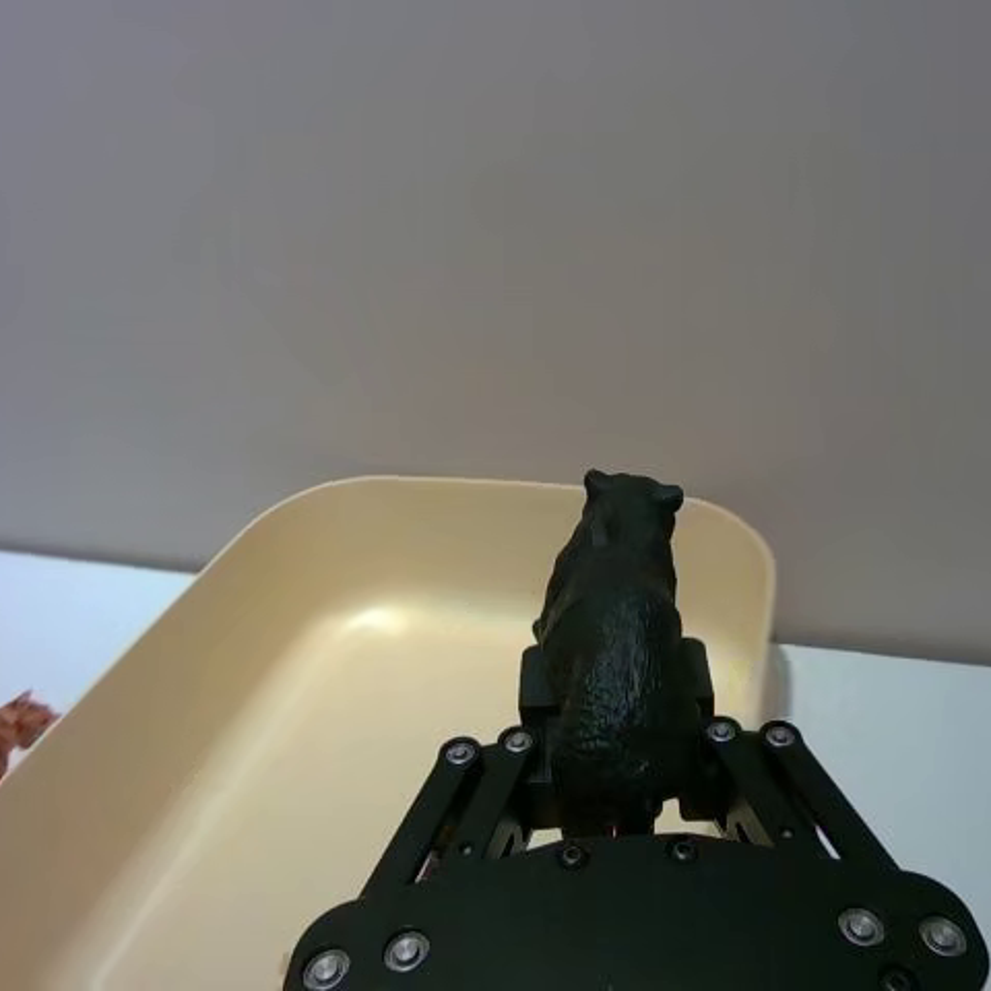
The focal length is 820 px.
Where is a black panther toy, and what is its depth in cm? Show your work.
Position in the image: (608, 608)
Endpoints: (546, 657), (677, 647)
Apparent size = sqrt((677 - 546)**2 + (657 - 647)**2) = 131 px
True size ~ 2.5 cm
Distance = focal length * true size / apparent size = 820 * 2.5 / 131 = 15.6 cm
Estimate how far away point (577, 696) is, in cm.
14.8
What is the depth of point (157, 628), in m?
0.337
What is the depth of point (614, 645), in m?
0.153
